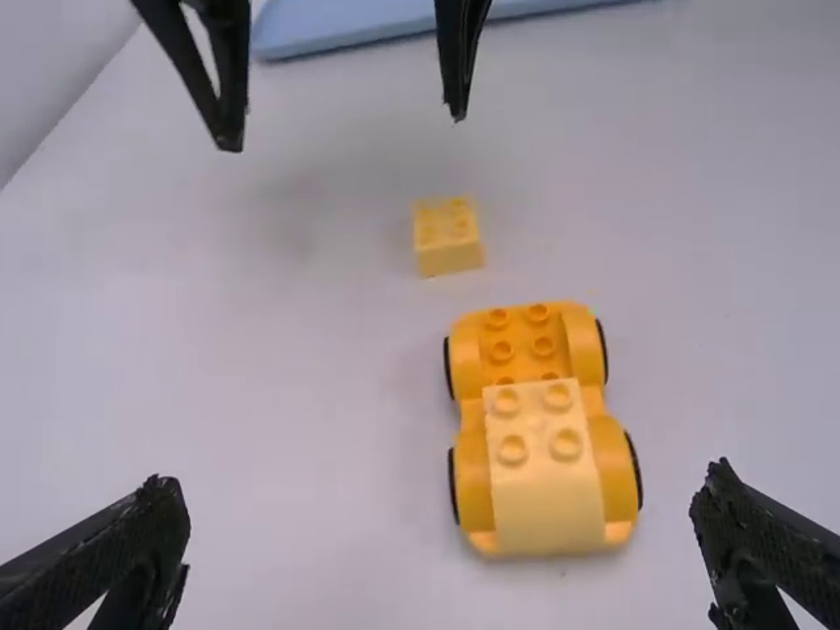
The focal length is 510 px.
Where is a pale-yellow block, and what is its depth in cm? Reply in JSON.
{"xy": [545, 479], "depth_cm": 15.1}
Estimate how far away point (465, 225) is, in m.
0.247
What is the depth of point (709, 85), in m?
0.315
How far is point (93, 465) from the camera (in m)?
0.227
